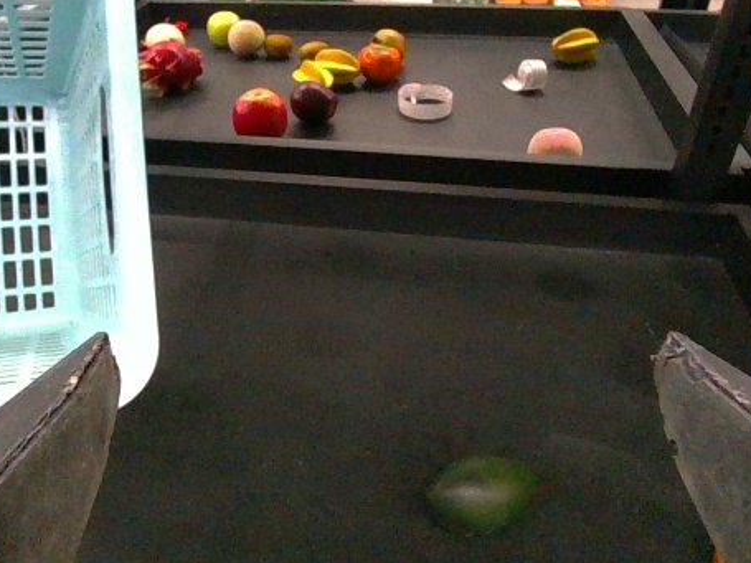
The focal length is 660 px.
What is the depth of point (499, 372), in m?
0.671
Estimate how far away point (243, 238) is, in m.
0.879
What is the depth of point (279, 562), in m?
0.516
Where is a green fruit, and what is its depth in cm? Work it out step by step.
Location: (486, 494)
Edge pixels: (431, 486), (530, 503)
Span in the image = √((530 − 431)² + (503 − 486)²) = 100 px
True span ≈ 7.9 cm
Distance = focal length × true span / span in the image = 660 × 7.9 / 100 = 52.1 cm
